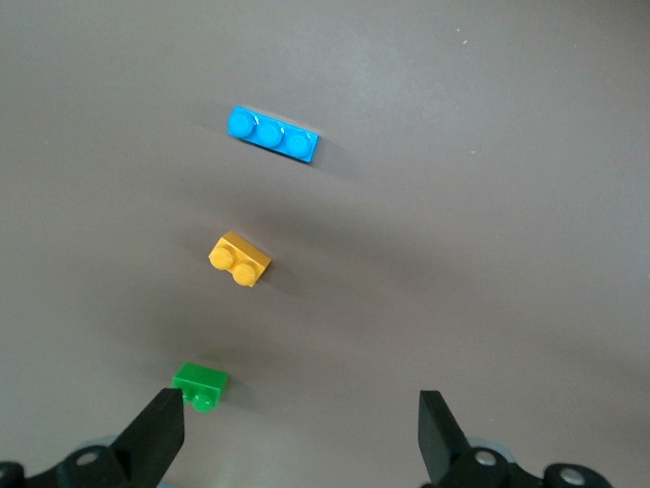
the green brick located at 201,384 depth from viewpoint:
517 mm
pixel 59,204 camera distance:
500 mm
depth at pixel 91,167:
486 mm
depth diff pixel 639,348 - pixel 407,62:
68 mm
the blue brick located at 274,134 distance from lens:
412 mm
d(the green brick located at 201,384, the block located at 239,260):
183 mm
Distance (pixel 284,290, pixel 633,274):
432 mm
depth reading for the block located at 239,260:
464 mm
